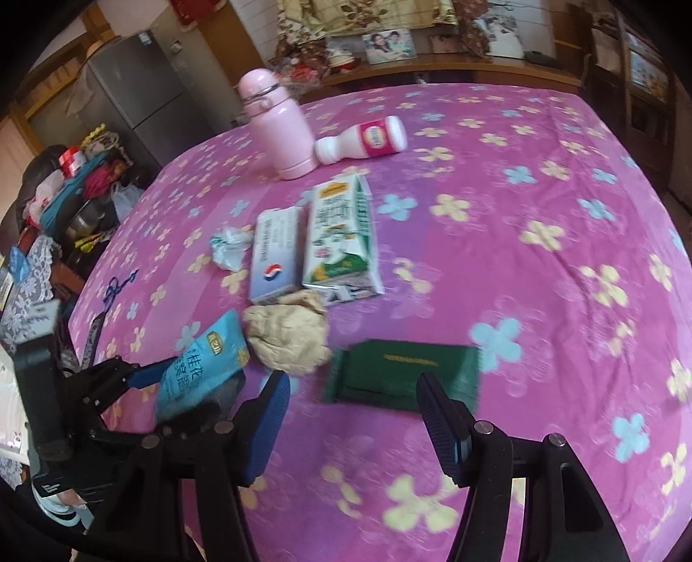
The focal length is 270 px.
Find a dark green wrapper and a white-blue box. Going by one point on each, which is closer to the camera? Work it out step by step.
Dark green wrapper: at (402, 372), depth ≈ 14.7 cm
White-blue box: at (275, 253), depth ≈ 22.8 cm
Depths: 14.7 < 22.8
Closer: dark green wrapper
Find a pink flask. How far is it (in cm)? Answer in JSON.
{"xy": [277, 126], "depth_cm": 26.1}
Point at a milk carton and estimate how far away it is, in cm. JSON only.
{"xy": [342, 234], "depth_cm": 18.5}
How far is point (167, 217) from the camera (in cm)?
46.4
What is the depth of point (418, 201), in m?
0.234
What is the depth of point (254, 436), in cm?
7.3
